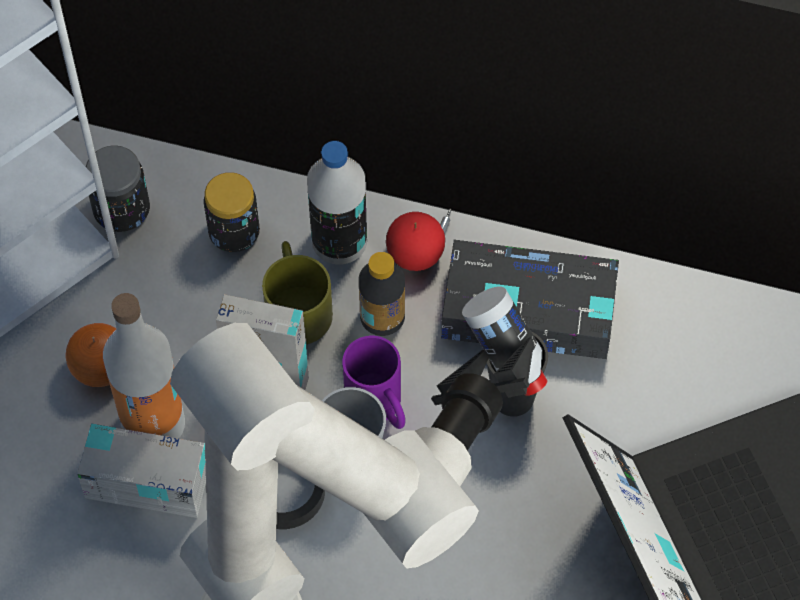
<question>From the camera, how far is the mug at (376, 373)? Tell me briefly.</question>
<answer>It's about 2.72m away.</answer>
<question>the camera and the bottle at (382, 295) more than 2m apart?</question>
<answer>yes</answer>
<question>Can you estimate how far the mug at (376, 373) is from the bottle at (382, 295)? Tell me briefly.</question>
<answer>About 0.11m, straight-line.</answer>
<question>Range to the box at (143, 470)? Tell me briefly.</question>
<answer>The depth is 2.58m.</answer>
